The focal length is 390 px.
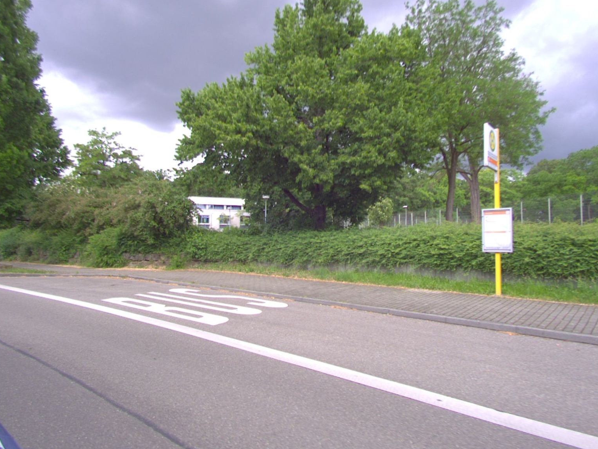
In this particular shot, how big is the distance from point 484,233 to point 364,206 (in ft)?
19.3

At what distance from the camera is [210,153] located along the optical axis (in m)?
18.4

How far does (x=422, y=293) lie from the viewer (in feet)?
27.8

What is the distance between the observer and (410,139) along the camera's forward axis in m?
12.9

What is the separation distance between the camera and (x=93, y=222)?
17.2 metres

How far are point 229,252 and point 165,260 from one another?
2.56 meters

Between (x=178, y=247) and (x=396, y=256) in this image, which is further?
(x=178, y=247)

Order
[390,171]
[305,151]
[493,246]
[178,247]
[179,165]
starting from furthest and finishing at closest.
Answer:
1. [179,165]
2. [178,247]
3. [305,151]
4. [390,171]
5. [493,246]

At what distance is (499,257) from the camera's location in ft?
30.0

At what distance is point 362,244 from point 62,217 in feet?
50.2

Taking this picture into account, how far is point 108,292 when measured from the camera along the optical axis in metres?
9.79

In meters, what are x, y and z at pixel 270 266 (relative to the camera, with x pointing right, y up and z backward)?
(-1.02, -1.45, -13.96)

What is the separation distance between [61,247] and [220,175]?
8.61 meters

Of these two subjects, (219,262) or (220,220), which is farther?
(220,220)

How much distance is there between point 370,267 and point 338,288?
2.51m

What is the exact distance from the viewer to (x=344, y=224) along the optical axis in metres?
16.1

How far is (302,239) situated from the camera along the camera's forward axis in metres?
13.8

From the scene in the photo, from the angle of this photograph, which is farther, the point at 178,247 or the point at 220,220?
the point at 220,220

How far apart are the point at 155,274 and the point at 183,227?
3009mm

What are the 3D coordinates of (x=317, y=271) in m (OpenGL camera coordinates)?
(0.56, -1.39, -11.83)

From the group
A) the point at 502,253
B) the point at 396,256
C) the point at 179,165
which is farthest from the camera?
the point at 179,165

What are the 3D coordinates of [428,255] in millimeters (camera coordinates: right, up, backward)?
(3443, -811, -10374)

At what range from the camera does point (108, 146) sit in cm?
5447
